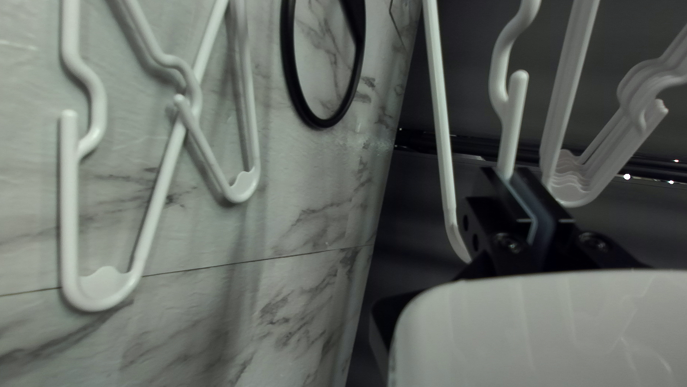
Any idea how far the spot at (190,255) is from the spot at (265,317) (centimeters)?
around 12.9 centimeters
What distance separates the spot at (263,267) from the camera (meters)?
around 0.308 meters
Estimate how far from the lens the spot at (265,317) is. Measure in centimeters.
around 32.9 centimeters
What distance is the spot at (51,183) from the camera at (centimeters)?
around 14.3 centimeters
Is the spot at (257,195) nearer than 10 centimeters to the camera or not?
no
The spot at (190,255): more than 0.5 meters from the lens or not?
no
